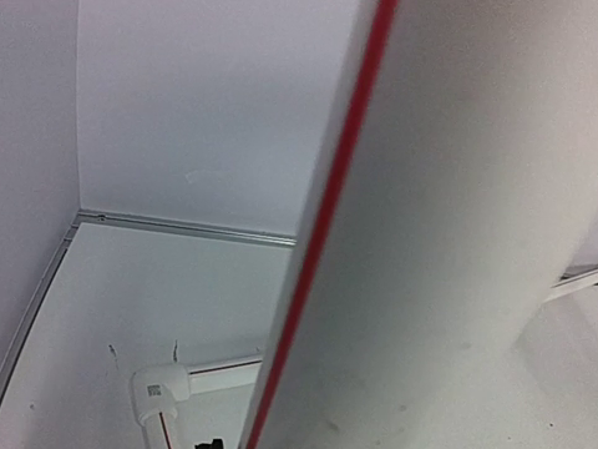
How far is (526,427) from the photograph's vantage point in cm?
38.9

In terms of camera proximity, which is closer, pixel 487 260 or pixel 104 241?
pixel 487 260

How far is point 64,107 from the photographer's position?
42.6 cm

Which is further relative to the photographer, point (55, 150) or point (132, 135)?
point (132, 135)

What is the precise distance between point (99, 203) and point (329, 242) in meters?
0.573

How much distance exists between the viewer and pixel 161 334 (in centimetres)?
39.7

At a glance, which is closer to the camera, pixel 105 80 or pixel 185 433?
pixel 185 433

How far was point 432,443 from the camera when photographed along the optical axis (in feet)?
1.179

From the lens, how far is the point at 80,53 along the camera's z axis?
1.405 feet

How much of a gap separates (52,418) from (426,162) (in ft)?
1.225

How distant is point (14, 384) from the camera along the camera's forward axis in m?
0.303

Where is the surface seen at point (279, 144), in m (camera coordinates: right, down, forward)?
(-0.024, -0.101, 0.528)

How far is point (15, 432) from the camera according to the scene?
0.268m

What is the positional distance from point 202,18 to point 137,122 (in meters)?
0.153

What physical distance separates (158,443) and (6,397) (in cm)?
14.6

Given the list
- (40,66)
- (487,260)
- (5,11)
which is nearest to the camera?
(487,260)

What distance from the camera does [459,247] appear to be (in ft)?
0.141

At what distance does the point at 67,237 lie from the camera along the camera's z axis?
47.9 cm

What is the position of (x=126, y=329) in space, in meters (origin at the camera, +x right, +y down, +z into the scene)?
(-0.172, 0.104, 0.391)

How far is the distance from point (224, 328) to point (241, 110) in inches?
10.07

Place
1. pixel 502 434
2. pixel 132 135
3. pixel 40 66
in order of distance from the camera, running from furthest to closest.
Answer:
pixel 132 135 → pixel 502 434 → pixel 40 66

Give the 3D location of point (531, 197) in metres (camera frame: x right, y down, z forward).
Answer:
(0.024, -0.003, 0.040)

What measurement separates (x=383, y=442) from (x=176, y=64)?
48.0 cm
